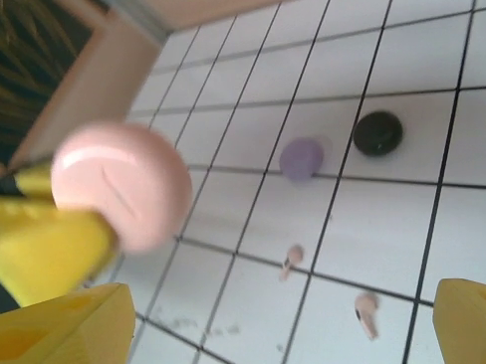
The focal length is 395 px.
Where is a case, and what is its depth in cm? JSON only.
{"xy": [121, 183], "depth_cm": 12.6}
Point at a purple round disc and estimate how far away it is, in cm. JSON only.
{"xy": [301, 159], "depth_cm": 42.0}
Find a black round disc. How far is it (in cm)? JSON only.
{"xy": [376, 135], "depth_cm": 37.8}
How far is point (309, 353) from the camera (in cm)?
33.0
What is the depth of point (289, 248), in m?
0.393
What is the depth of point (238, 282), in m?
0.410
